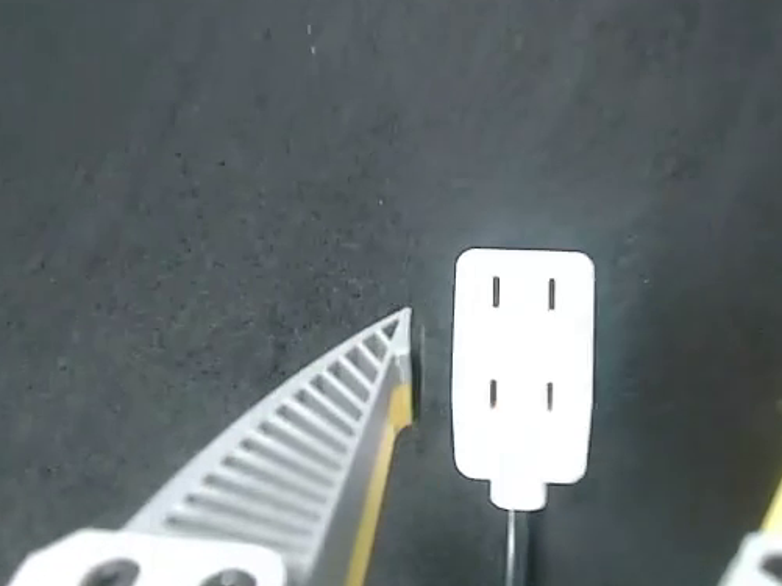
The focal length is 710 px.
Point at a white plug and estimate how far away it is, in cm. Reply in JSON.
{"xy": [522, 388], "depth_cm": 13.9}
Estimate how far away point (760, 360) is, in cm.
16.0
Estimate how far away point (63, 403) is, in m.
0.17
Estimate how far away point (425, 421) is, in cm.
16.3
